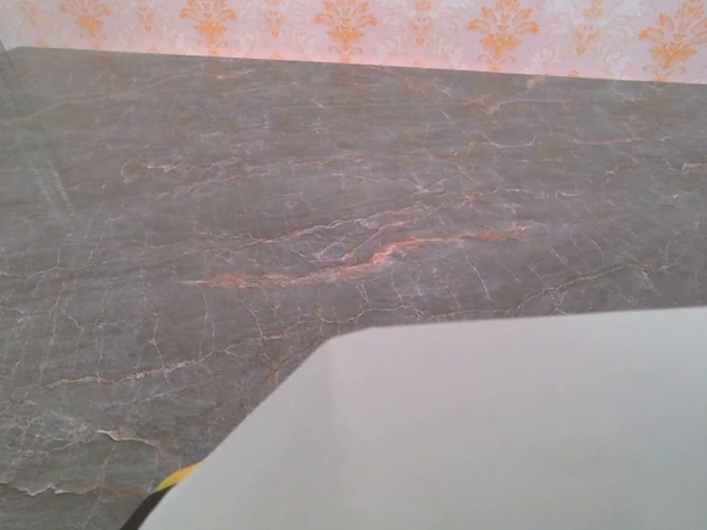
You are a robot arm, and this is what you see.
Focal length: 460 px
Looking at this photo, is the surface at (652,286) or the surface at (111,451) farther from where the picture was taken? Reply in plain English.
The surface at (652,286), I'd say.
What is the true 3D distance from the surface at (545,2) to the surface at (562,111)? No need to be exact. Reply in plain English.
My estimate is 0.11 meters.
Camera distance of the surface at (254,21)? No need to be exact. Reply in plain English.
About 0.45 meters.
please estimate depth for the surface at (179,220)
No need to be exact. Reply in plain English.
0.26 meters from the camera.
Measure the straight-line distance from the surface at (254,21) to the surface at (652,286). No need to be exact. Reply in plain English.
~0.42 meters
